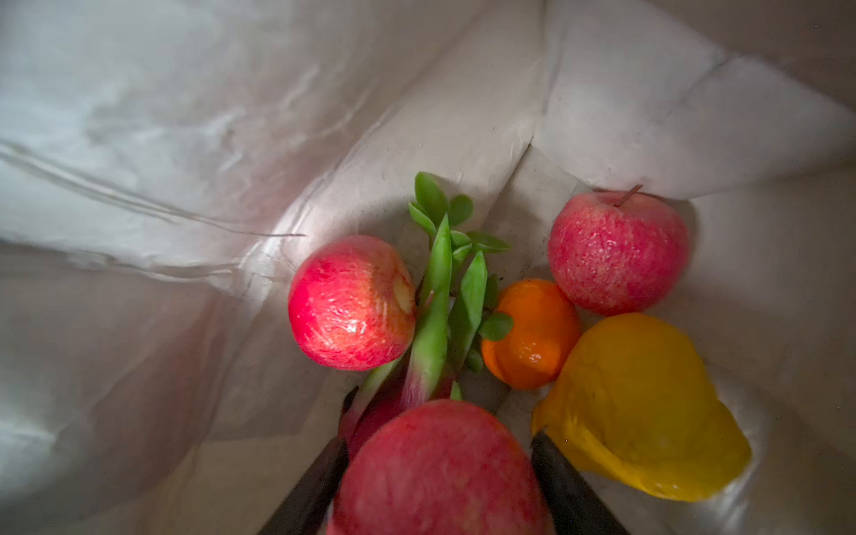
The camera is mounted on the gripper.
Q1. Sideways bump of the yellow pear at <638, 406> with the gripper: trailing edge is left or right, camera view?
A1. Left.

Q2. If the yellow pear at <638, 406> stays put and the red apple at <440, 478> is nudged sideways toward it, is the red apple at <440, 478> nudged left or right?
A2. Right.

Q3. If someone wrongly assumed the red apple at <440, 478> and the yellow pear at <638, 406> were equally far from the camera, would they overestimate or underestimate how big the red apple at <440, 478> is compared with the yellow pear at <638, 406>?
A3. Overestimate.

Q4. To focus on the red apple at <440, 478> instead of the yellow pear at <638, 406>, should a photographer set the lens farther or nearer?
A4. Nearer.

